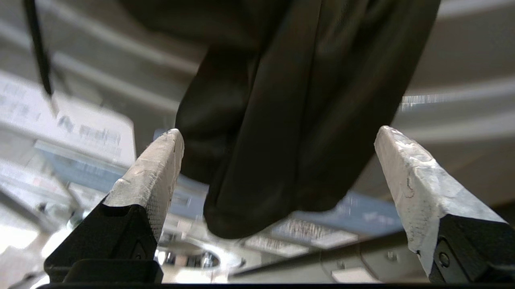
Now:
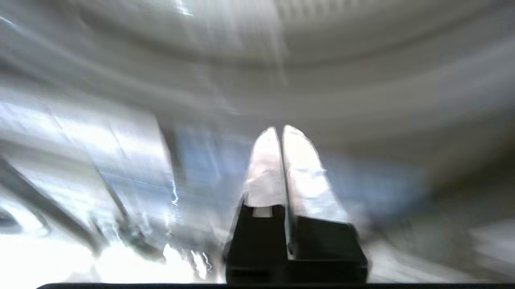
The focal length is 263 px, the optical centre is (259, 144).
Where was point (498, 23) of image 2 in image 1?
out of view
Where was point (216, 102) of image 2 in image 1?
hidden
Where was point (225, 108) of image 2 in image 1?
hidden
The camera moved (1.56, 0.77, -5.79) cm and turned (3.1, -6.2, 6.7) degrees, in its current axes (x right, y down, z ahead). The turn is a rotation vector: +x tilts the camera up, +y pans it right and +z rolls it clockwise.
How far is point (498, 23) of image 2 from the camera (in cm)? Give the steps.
In image 1: out of view, so can't triangulate
Estimated depth ≈ 15.9 cm
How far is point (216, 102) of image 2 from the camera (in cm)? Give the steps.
In image 1: hidden, so can't triangulate
Estimated depth ≈ 23.7 cm
